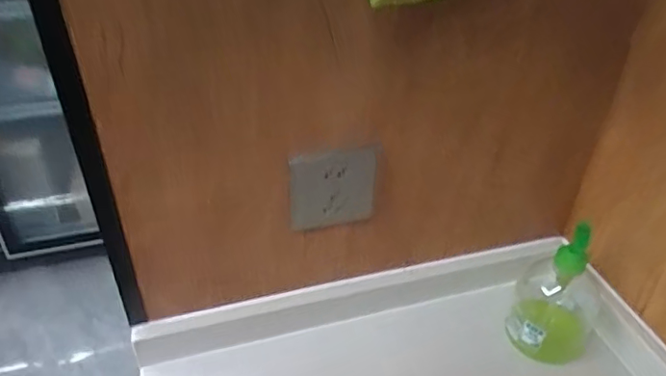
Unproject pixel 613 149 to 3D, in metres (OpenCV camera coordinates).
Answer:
(0.306, -0.041, 0.596)

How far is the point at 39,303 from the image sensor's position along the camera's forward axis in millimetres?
1555

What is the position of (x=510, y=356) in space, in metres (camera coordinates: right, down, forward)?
(0.194, 0.184, 0.599)

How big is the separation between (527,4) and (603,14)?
0.299 ft

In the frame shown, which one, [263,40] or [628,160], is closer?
[263,40]

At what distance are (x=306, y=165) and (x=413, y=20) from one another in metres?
0.16

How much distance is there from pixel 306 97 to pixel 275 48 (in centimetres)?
9.7

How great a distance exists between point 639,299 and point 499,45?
316 mm

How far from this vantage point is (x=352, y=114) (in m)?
0.54

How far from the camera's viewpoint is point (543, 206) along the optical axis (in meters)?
0.65

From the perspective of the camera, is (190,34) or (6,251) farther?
(6,251)

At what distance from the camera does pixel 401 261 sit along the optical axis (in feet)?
2.10

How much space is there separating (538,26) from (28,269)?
1577mm

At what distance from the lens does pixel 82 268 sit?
159.2cm

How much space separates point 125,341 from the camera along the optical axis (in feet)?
5.08

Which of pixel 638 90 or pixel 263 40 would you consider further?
pixel 638 90

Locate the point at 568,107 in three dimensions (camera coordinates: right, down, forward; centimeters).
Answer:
(24.7, -8.4, 57.3)

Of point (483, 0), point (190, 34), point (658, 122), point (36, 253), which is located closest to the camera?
point (190, 34)

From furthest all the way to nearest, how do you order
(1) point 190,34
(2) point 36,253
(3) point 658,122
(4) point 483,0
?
(2) point 36,253
(3) point 658,122
(4) point 483,0
(1) point 190,34

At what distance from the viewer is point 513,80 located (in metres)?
0.53

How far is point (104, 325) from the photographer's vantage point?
153.3 centimetres

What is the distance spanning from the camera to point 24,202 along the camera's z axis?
5.049 ft

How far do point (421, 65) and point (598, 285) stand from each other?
0.31 metres
